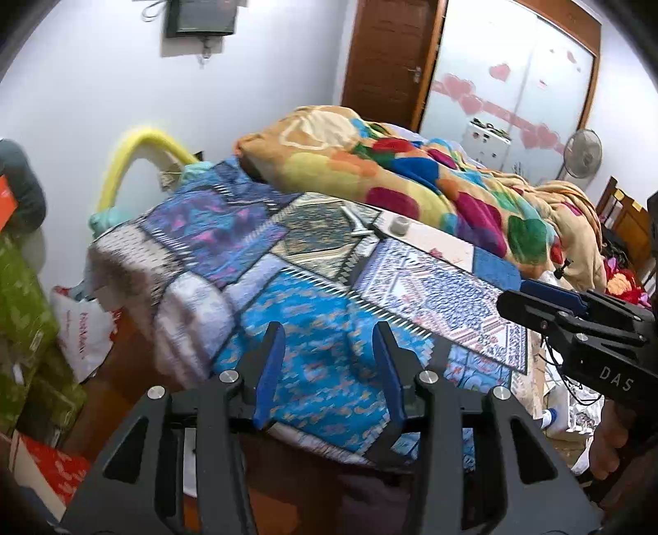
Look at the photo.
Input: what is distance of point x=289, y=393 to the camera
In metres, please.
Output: 0.299 m
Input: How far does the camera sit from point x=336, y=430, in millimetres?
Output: 296 mm
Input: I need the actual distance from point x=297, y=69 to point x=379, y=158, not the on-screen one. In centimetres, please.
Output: 162.4 cm
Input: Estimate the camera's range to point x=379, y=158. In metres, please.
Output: 0.695 m
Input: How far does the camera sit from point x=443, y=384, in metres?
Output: 0.071 m
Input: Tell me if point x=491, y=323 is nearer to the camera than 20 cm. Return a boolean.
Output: false
